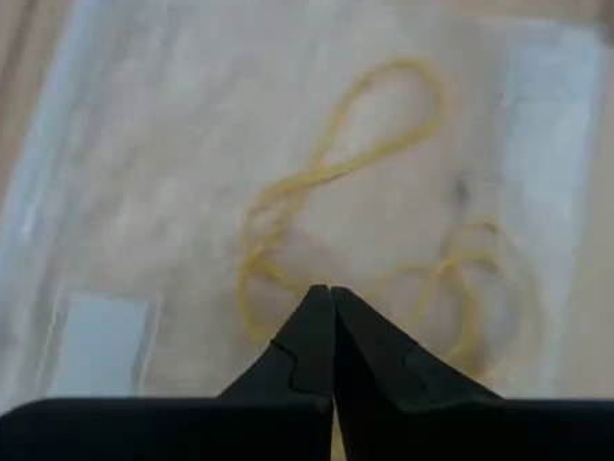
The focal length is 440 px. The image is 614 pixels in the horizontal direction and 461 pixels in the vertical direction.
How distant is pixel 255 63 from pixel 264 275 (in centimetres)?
6.3

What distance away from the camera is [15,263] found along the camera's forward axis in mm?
115

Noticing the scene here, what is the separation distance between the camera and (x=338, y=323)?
3.38 inches

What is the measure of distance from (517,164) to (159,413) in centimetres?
12.8

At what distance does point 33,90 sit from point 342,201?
0.095m

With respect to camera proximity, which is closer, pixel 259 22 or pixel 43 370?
pixel 43 370

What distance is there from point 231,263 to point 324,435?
87mm

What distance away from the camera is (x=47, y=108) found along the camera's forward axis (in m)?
0.124

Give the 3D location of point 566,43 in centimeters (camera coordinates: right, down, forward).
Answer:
(8.1, -5.9, 14.1)

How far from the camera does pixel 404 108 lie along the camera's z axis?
0.133 metres

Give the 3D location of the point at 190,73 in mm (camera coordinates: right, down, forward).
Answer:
(-34, -46, 129)

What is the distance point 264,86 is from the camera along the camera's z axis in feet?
0.427

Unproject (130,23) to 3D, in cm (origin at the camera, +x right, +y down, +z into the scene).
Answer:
(-5.3, -6.2, 13.0)

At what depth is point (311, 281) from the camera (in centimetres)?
12.2

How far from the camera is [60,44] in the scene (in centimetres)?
12.7

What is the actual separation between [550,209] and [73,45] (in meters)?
0.148

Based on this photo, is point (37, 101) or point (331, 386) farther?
point (37, 101)

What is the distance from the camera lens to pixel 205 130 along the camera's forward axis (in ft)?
0.416

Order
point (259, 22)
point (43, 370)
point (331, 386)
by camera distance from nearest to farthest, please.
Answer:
point (331, 386) → point (43, 370) → point (259, 22)

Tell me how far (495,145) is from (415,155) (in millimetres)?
25

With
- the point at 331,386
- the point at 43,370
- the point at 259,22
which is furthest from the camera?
the point at 259,22

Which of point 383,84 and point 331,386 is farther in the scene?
point 383,84

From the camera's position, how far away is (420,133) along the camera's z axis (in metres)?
0.132
